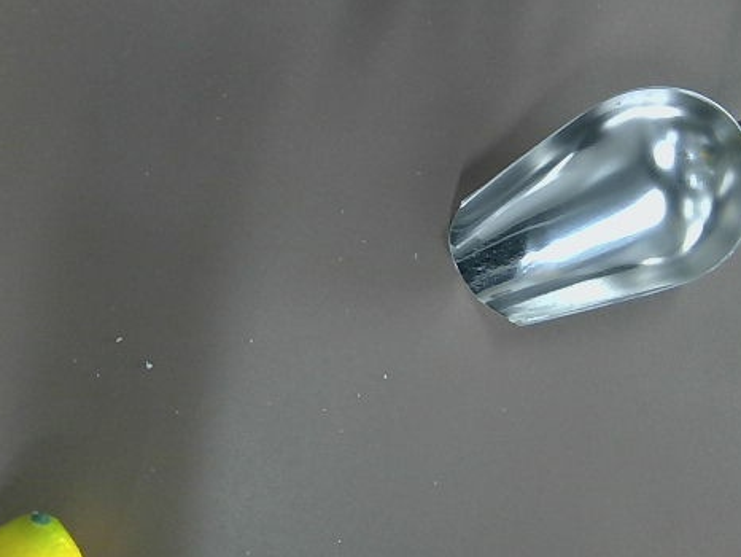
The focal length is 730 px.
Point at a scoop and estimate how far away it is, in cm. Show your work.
Position in the image: (633, 201)
Edges: (651, 88), (705, 273)
Span in pixels = √((705 − 651)² + (273 − 88)²) = 193 px
Real span ≈ 9.5 cm
Distance from the camera = focal length × real span ÷ span in pixels = 730 × 9.5 ÷ 193 = 35.9 cm
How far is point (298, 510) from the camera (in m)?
0.37
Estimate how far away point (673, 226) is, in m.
0.36
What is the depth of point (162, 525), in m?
0.37
